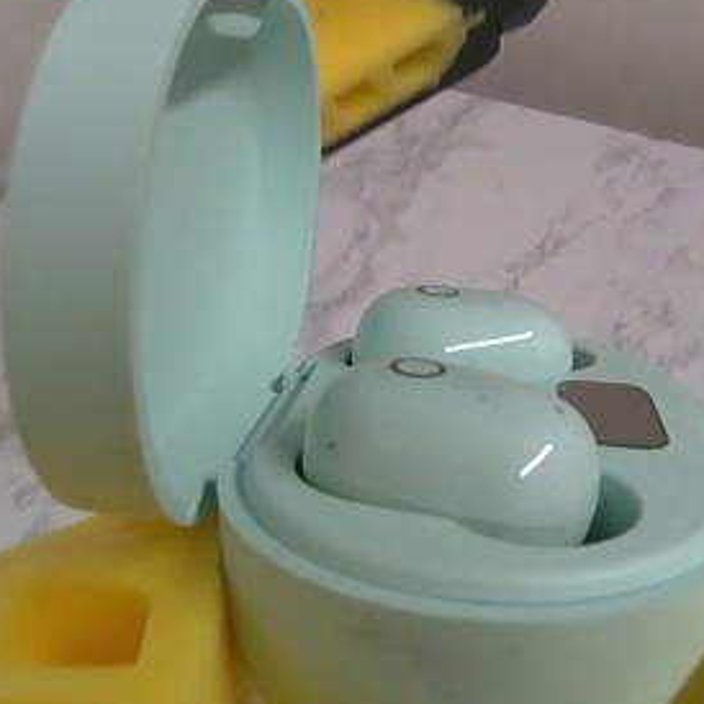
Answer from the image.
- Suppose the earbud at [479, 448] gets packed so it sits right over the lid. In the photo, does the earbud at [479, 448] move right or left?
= left
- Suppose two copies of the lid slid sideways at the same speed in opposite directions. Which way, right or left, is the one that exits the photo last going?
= right
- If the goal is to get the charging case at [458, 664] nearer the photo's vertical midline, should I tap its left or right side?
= right
